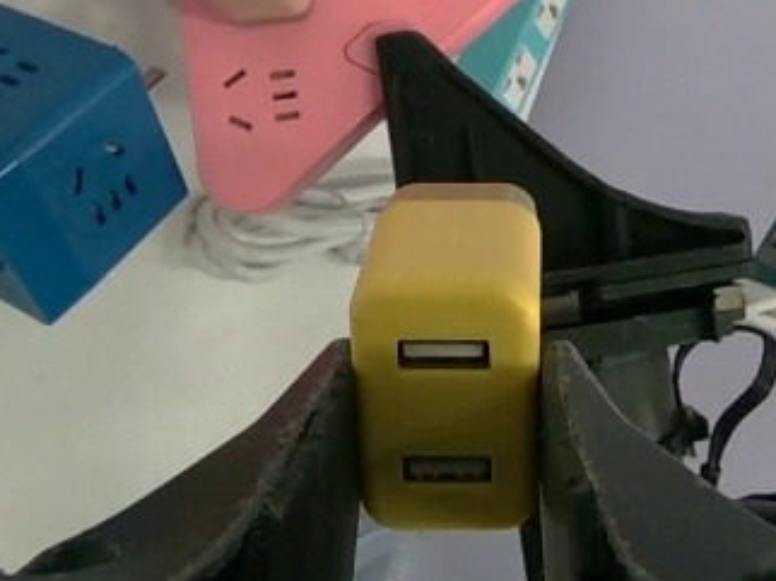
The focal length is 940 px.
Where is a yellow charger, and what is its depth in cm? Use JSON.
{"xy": [447, 297], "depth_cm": 12.3}
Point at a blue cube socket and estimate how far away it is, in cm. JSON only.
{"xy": [13, 148], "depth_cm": 23.4}
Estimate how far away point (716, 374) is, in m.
0.689
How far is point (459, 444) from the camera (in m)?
0.130
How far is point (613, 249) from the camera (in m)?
0.273
